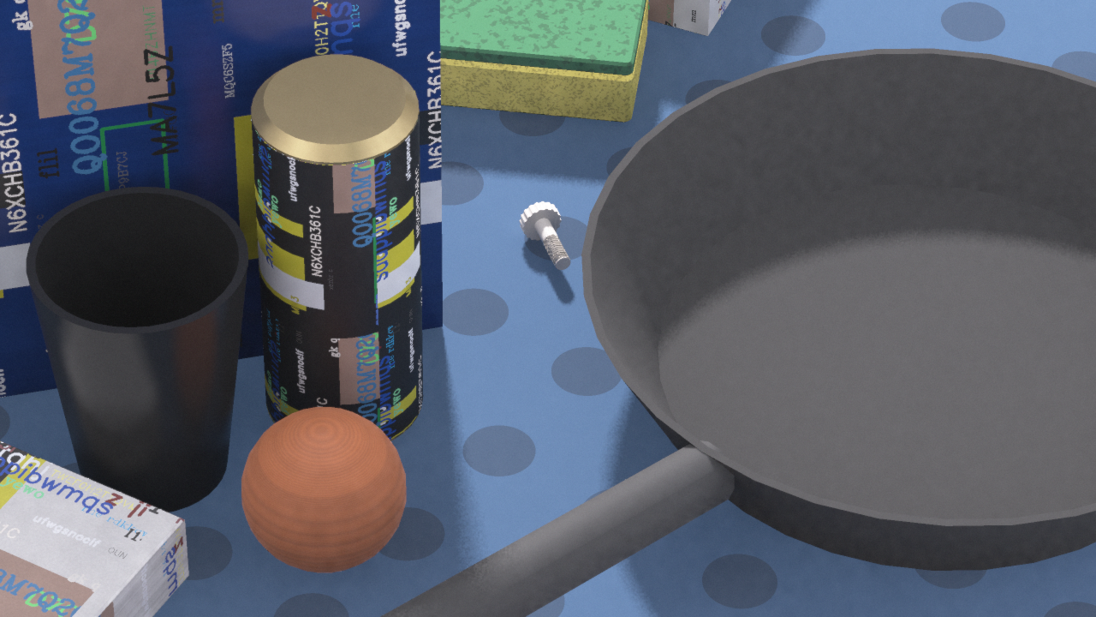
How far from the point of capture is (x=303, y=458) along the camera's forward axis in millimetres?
1217

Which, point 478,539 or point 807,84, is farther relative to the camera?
point 807,84

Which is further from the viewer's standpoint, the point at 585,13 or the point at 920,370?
the point at 585,13

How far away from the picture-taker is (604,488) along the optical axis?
1.280 meters

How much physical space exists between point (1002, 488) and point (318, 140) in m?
0.259

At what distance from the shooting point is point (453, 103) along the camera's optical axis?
1.424 meters

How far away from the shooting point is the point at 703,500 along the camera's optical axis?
1223mm

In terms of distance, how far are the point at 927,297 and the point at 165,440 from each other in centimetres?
28.0

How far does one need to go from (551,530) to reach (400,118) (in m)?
0.139

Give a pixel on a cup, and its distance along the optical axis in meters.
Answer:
[151, 377], 1.217 meters

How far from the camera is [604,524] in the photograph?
119.4 cm

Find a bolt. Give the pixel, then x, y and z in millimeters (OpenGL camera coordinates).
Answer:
[545,230], at (-1, 28, -1361)

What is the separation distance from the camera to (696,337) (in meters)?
1.330

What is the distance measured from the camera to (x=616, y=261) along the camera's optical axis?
1.316 meters

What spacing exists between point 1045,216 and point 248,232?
29.3cm

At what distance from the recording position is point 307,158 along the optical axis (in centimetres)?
120.2

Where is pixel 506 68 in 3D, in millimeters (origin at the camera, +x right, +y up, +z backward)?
(-15, 88, -1410)

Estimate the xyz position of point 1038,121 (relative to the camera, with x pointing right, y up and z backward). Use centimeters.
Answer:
(17.5, 6.7, -137.9)

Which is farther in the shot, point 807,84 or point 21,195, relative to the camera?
point 807,84
